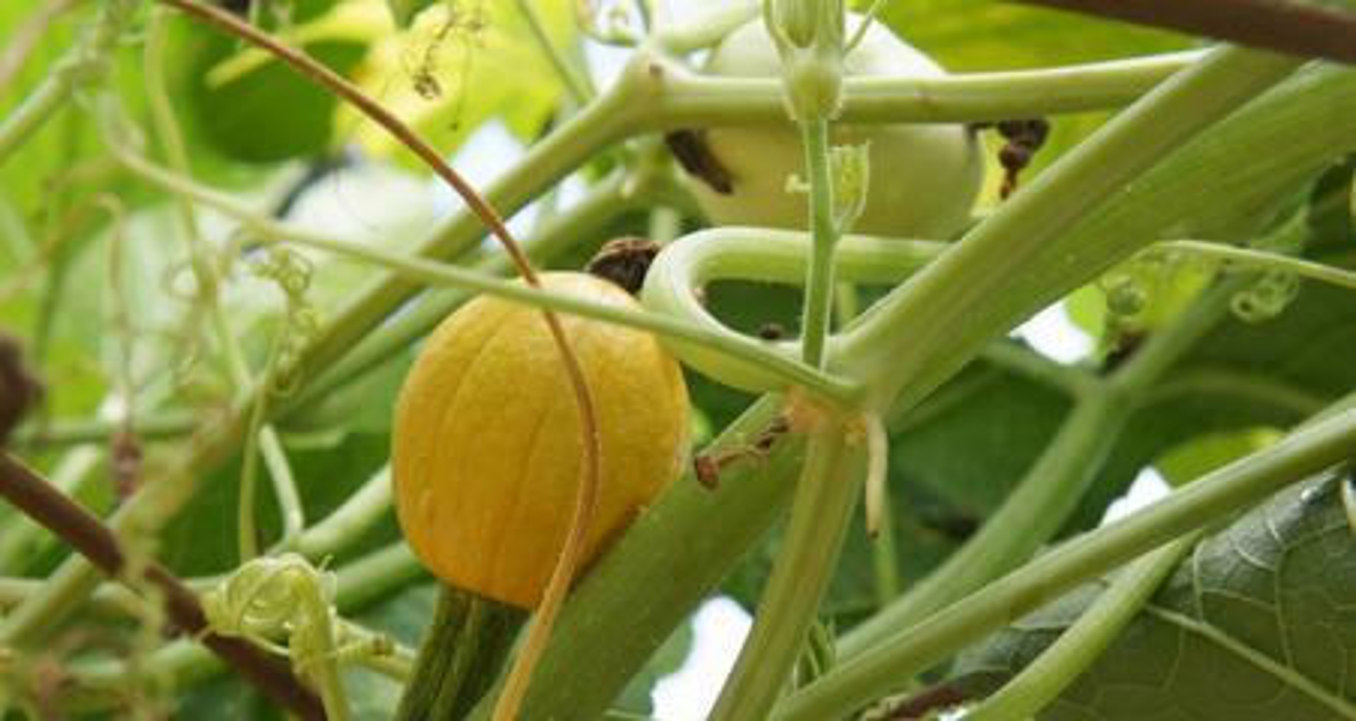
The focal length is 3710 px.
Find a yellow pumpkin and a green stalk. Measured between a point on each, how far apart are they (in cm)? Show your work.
Yellow pumpkin: at (527, 440), depth ≈ 94.7 cm
Green stalk: at (915, 94), depth ≈ 101.4 cm
Difference across the image ≈ 13.9 cm
Depth difference = 101.4 - 94.7 = 6.7 cm
Distance = sqrt(difference across the image^2 + depth difference^2) = sqrt(13.9^2 + 6.7^2) = 15.4 cm
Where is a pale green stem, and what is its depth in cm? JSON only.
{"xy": [518, 289], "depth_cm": 80.0}
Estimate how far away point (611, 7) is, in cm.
113.3
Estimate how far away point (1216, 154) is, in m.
0.937
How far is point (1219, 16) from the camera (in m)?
0.725
